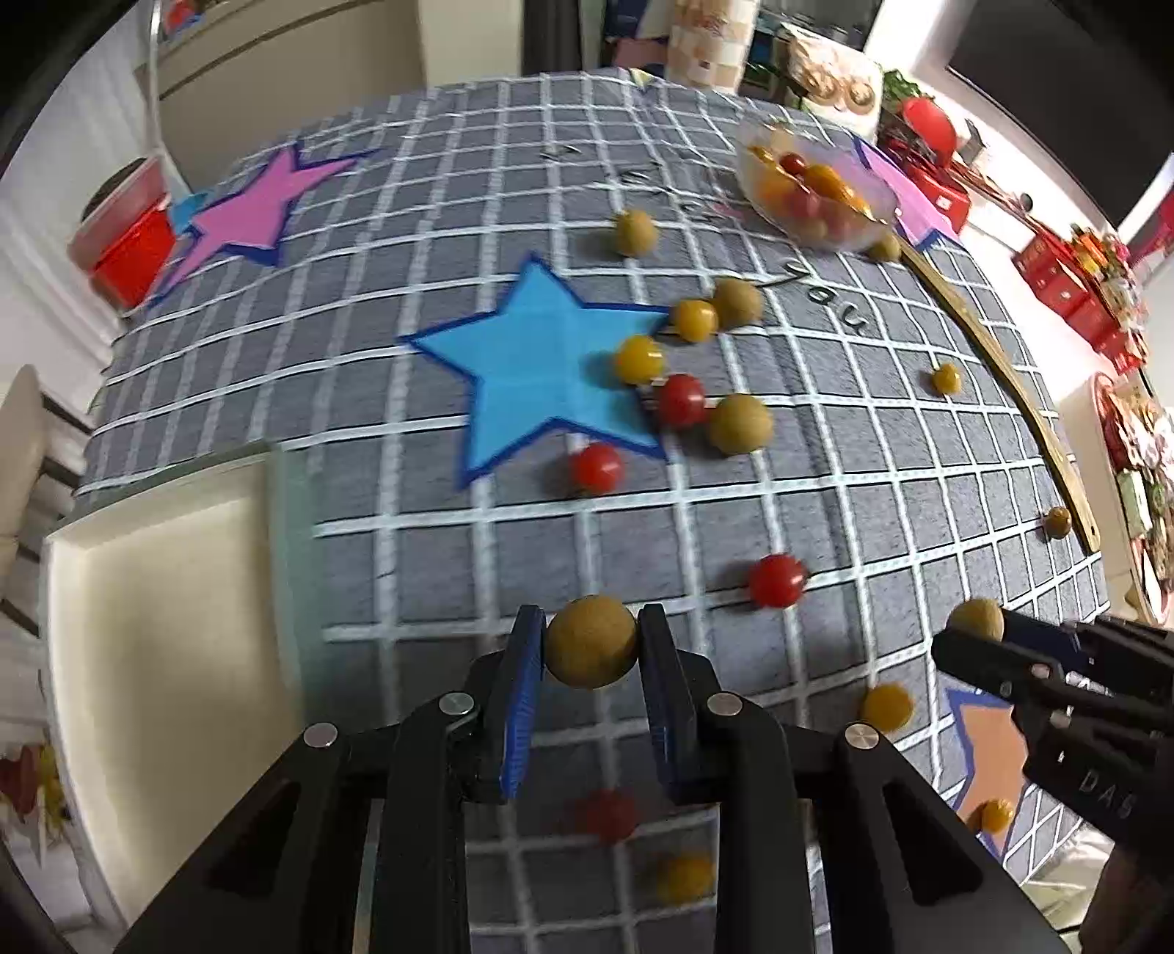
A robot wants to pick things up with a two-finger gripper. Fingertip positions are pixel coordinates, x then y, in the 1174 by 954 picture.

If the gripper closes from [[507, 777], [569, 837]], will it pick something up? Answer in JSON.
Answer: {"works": false, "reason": "misses"}

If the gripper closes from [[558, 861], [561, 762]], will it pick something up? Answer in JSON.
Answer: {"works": false, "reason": "slips"}

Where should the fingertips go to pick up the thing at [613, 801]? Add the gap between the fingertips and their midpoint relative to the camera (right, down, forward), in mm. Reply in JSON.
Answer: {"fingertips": [[555, 826], [663, 798]], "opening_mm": 41, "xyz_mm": [7, 113, 135]}

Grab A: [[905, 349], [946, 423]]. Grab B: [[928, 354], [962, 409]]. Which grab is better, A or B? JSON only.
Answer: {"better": "B", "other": "misses"}

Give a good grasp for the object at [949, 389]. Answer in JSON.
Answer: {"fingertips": [[927, 348], [959, 420]]}

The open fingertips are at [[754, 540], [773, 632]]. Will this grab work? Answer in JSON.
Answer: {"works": true}

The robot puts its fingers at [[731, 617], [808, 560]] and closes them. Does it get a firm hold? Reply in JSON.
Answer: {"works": true}

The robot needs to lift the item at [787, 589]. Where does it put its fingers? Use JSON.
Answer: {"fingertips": [[752, 534], [785, 636]]}

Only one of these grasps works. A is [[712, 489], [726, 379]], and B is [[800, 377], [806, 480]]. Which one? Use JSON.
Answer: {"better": "A", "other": "misses"}

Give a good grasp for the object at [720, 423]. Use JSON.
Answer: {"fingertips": [[693, 468], [718, 384]]}

